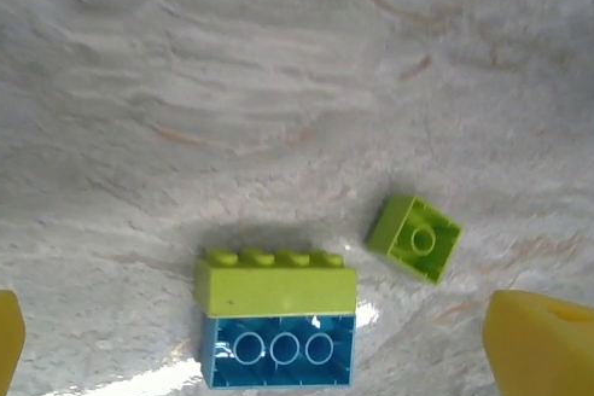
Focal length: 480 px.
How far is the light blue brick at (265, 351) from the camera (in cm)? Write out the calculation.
True size ≈ 6.6 cm
Edges: (201, 351), (353, 351)
Apparent size = 353 - 201 = 152 px
Depth = focal length × true size / apparent size = 480 × 6.6 / 152 = 20.8 cm
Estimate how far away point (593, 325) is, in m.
0.073
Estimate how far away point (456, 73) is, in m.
0.263
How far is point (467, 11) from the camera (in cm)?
26.9
